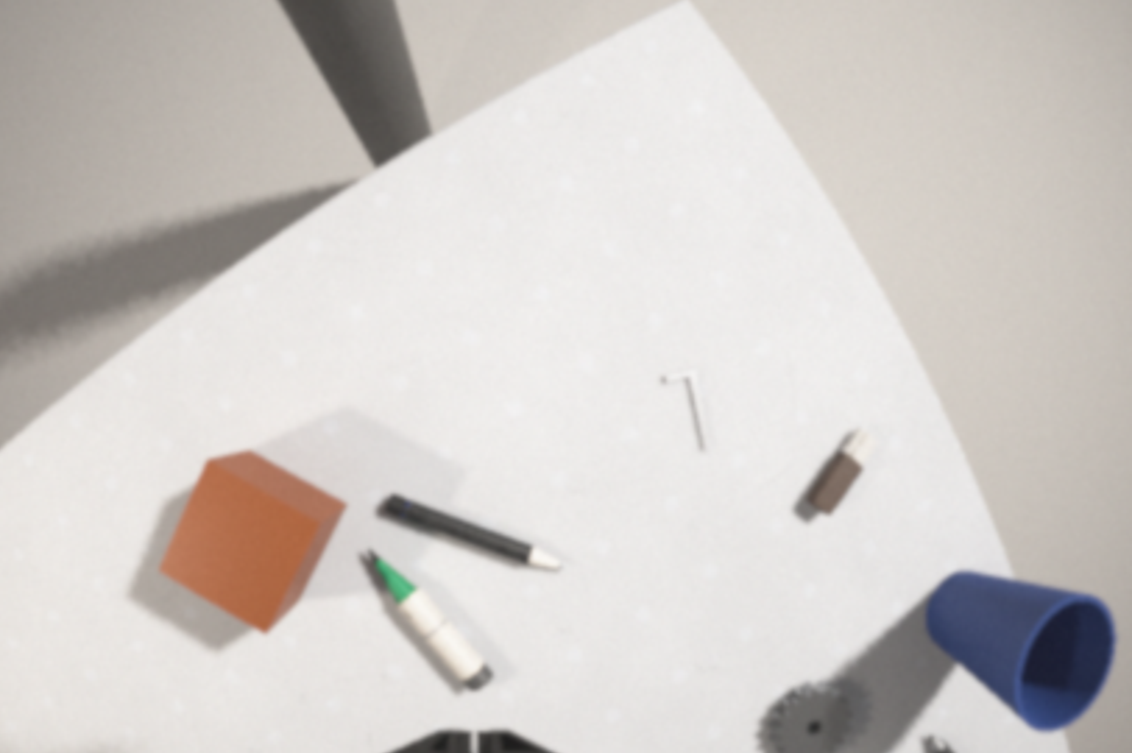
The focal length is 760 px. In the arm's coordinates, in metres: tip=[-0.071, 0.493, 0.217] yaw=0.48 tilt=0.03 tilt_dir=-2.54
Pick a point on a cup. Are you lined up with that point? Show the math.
Cup: at (1002, 634)
Spot straight below the gripper: (493, 520)
Gap right in the image ≈ 0.231 m
Gap up in the image ≈ -0.041 m
Image right, in the arm's axes = (cos(yaw), sin(yaw)) = (cos(0.48), sin(0.48)) = (0.887, 0.462)
Image up, in the arm's axes = (-sin(yaw), cos(yaw)) = (-0.462, 0.887)
Move = gap right × image right + gap up × image up = 0.231 × (0.887, 0.462) + (-0.041) × (-0.462, 0.887) = (0.224, 0.070) m
Goal = tip + move = (-0.071, 0.493) + (0.224, 0.070) = (0.153, 0.563) m
Distance to move = √(0.224² + 0.070²) = 0.235 m
Lined up (within 0.02 m)? 0.235 ≥ 0.02, so no
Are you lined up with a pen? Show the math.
Pen: at (467, 531)
Spot straight below the gripper: (493, 520)
Gap right in the image ≈ -0.012 m
Gap up in the image ≈ -0.004 m
Image right, in the arm's axes = (cos(yaw), sin(yaw)) = (cos(0.48), sin(0.48)) = (0.887, 0.462)
Image up, in the arm's axes = (-sin(yaw), cos(yaw)) = (-0.462, 0.887)
Move = gap right × image right + gap up × image up = -0.012 × (0.887, 0.462) + (-0.004) × (-0.462, 0.887) = (-0.009, -0.009) m
Goal = tip + move = (-0.071, 0.493) + (-0.009, -0.009) = (-0.080, 0.484) m
Distance to move = √((-0.009)² + (-0.009)²) = 0.013 m
Lined up (within 0.02 m)? 0.013 < 0.02, so yes
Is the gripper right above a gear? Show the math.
Gear: at (809, 709)
Spot straight below the gripper: (493, 520)
Gap right in the image ≈ 0.165 m
Gap up in the image ≈ -0.098 m
Image right, in the arm's axes = (cos(yaw), sin(yaw)) = (cos(0.48), sin(0.48)) = (0.887, 0.462)
Image up, in the arm's axes = (-sin(yaw), cos(yaw)) = (-0.462, 0.887)
Move = gap right × image right + gap up × image up = 0.165 × (0.887, 0.462) + (-0.098) × (-0.462, 0.887) = (0.192, -0.011) m
Goal = tip + move = (-0.071, 0.493) + (0.192, -0.011) = (0.121, 0.482) m
Distance to move = √(0.192² + (-0.011)²) = 0.192 m
Lined up (within 0.02 m)? 0.192 ≥ 0.02, so no
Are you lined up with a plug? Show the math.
Plug: at (840, 472)
Spot straight below the gripper: (493, 520)
Gap right in the image ≈ 0.169 m
Gap up in the image ≈ 0.025 m
Image right, in the arm's axes = (cos(yaw), sin(yaw)) = (cos(0.48), sin(0.48)) = (0.887, 0.462)
Image up, in the arm's axes = (-sin(yaw), cos(yaw)) = (-0.462, 0.887)
Move = gap right × image right + gap up × image up = 0.169 × (0.887, 0.462) + 0.025 × (-0.462, 0.887) = (0.138, 0.100) m
Goal = tip + move = (-0.071, 0.493) + (0.138, 0.100) = (0.067, 0.593) m
Distance to move = √(0.138² + 0.100²) = 0.170 m
Lined up (within 0.02 m)? 0.170 ≥ 0.02, so no
